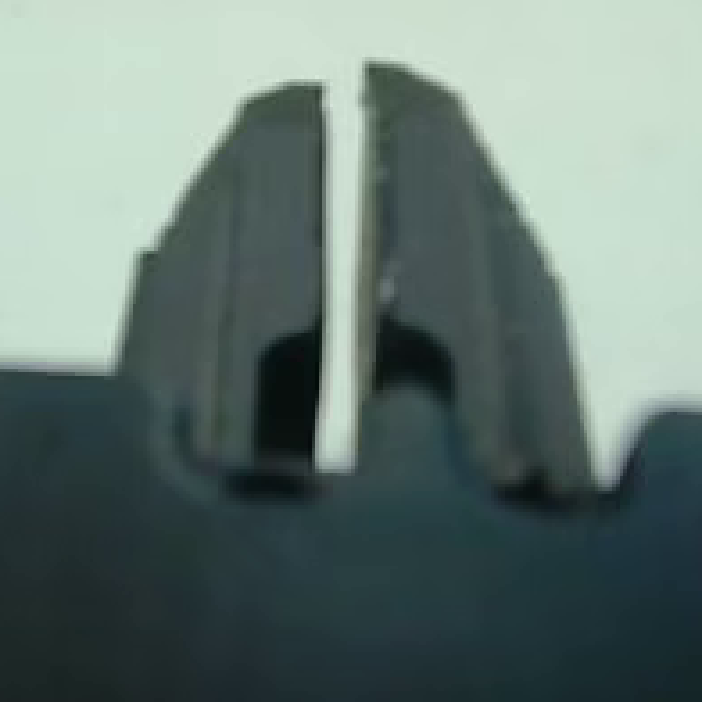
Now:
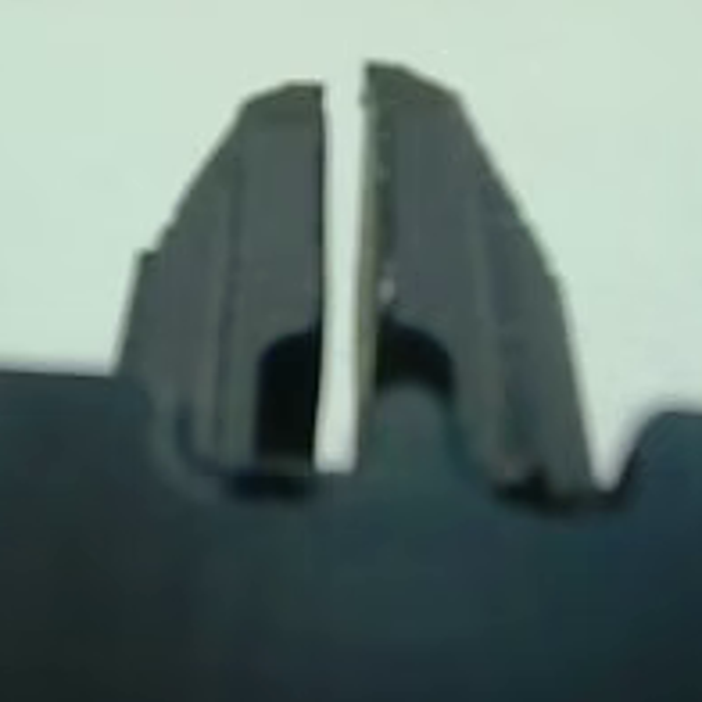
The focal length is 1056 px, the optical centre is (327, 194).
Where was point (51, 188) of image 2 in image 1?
[57, 211]
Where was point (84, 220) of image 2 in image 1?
[91, 244]
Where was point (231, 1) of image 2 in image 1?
[233, 14]
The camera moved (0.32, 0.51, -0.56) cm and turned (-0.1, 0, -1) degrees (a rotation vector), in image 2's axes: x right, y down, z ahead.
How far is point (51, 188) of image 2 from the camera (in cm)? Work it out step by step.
Same point in image 1: (57, 211)
Lens distortion: small
Corrected for the turn = (57, 211) rotated by (0.1, 0, 1) degrees = (57, 204)
Parallax in y = 204 − 188 = 16 px
Pixels from centre = 204 − 194 = 10 px
Depth = (focal length × move down − pixels from centre × move ahead) / parallax = (1056 × 0.51 − 10 × (-0.56)) / 16 = (538.56 − (-5.6)) / 16 = 544.16 / 16 = 34.0 cm
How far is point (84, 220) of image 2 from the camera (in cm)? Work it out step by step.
Same point in image 1: (91, 244)
Lens distortion: small
Corrected for the turn = (91, 244) rotated by (0.1, 0, 1) degrees = (90, 238)
Parallax in y = 238 − 220 = 18 px
Pixels from centre = 238 − 194 = 44 px
Depth = (focal length × move down − pixels from centre × move ahead) / parallax = (1056 × 0.51 − 44 × (-0.56)) / 18 = (538.56 − (-24.64)) / 18 = 563.2 / 18 = 31.3 cm
